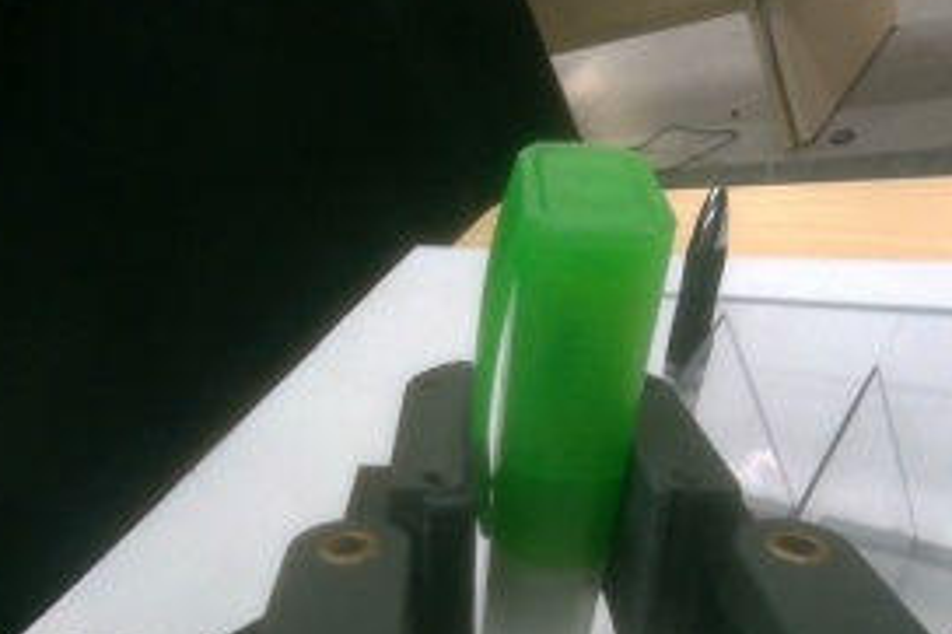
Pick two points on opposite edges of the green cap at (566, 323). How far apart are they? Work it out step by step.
True size ~ 4.7 cm
Opposite edges: (521, 557), (601, 148)
Apparent size = sqrt((601 - 521)**2 + (557 - 148)**2) = 417 px
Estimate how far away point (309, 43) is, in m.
1.350
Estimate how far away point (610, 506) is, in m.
0.084
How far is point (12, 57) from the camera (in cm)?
107.0
